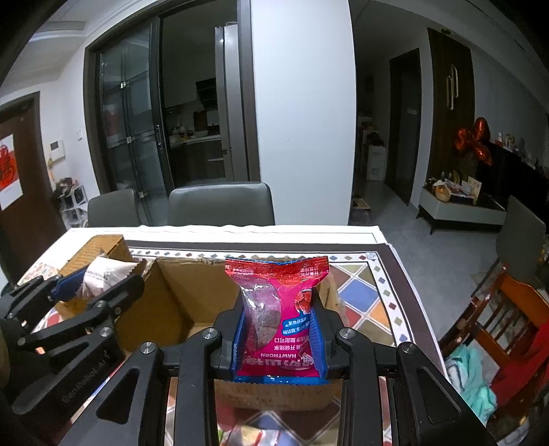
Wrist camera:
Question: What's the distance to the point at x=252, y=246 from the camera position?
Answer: 21.2 inches

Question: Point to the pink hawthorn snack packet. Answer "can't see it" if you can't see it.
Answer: x=281, y=308

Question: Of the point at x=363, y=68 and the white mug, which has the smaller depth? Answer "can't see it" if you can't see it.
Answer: can't see it

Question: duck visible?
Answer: nope

